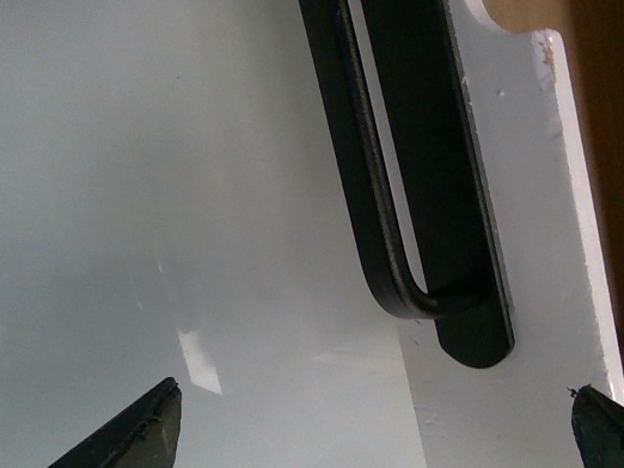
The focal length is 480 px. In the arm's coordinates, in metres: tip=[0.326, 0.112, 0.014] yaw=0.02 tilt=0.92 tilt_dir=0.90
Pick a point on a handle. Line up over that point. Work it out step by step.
Handle: pixel (410, 36)
Going straight down, the gripper lands at: (119, 371)
Gap right in the picture ≈ 0.020 m
Gap up in the picture ≈ 0.098 m
Picture right, in the arm's axes = (cos(yaw), sin(yaw)) = (cos(0.02), sin(0.02)) = (1.000, 0.020)
Picture up, in the arm's axes = (-sin(yaw), cos(yaw)) = (-0.020, 1.000)
Move = gap right × picture right + gap up × picture up = 0.020 × (1.000, 0.020) + 0.098 × (-0.020, 1.000) = (0.018, 0.098) m
Goal = tip + move = (0.326, 0.112) + (0.018, 0.098) = (0.344, 0.210) m
Length of the move = √(0.018² + 0.098²) = 0.100 m
Already lined up (within 0.02 m)? 0.100 ≥ 0.02, so no
